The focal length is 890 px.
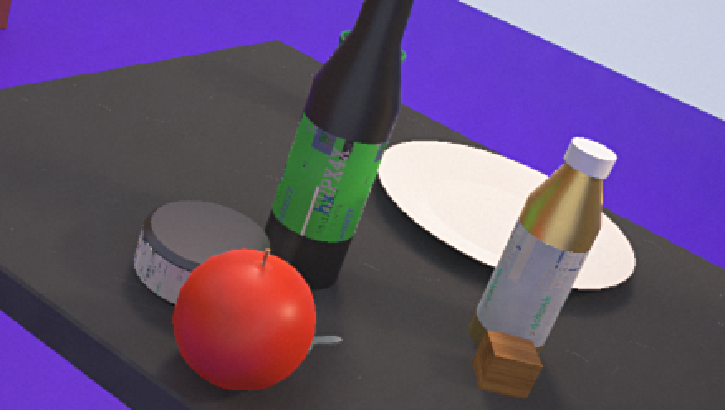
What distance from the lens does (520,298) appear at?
1.948ft

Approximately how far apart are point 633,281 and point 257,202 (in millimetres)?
342

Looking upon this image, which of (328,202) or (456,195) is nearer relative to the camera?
(328,202)

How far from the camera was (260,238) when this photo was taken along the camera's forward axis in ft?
1.91

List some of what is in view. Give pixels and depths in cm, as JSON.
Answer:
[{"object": "bottle", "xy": [345, 128], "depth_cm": 55.6}, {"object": "block", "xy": [507, 364], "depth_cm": 57.0}, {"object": "plate", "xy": [484, 204], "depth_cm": 82.5}]

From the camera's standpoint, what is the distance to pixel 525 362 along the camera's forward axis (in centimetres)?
57.0

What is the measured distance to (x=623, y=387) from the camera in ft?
2.08

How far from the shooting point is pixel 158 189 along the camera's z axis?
2.180ft

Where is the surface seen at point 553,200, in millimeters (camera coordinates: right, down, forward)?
(122, -3, 570)

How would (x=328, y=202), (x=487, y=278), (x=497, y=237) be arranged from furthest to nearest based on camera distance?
(x=497, y=237)
(x=487, y=278)
(x=328, y=202)

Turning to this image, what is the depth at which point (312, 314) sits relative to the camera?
49.0 cm

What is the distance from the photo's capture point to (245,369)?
467 millimetres

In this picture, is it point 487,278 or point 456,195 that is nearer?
point 487,278

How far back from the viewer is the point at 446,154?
0.88 metres

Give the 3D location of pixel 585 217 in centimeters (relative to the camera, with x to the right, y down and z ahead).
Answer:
(14.1, 0.8, 56.8)

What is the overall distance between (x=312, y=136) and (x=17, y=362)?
1171mm

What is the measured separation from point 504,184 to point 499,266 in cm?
27.8

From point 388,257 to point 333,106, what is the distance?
0.17m
